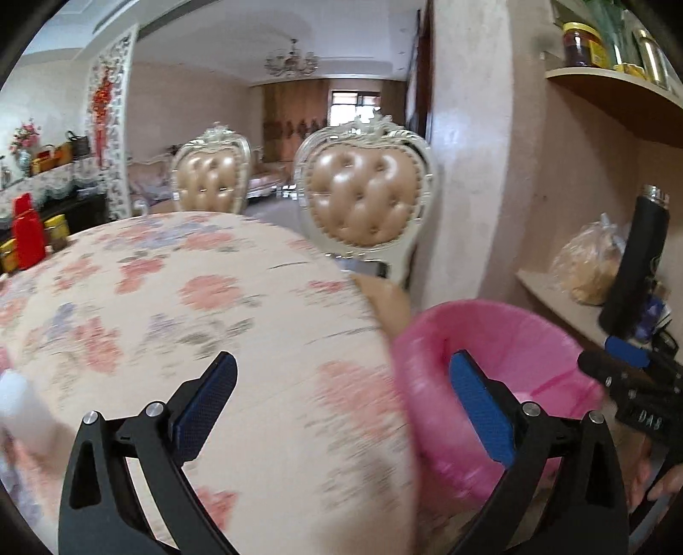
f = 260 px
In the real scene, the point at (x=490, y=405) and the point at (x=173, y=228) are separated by 0.8 m, point to point.
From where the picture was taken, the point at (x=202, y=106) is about 3.2 m away.
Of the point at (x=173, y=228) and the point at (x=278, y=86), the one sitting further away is the point at (x=278, y=86).
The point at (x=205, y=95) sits 3.1 m from the camera.
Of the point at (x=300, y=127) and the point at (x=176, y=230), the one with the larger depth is the point at (x=300, y=127).
